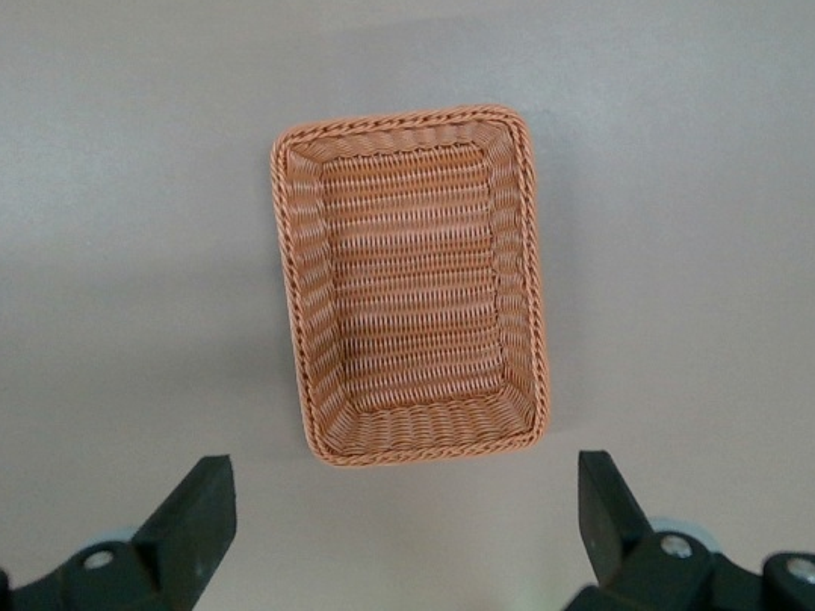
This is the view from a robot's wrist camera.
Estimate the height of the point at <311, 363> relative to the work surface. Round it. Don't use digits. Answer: five centimetres
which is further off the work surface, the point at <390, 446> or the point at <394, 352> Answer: the point at <390, 446>
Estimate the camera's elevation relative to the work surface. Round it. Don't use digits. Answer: sixty-one centimetres
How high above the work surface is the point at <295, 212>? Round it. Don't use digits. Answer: five centimetres
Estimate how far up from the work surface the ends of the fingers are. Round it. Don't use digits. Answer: forty-six centimetres
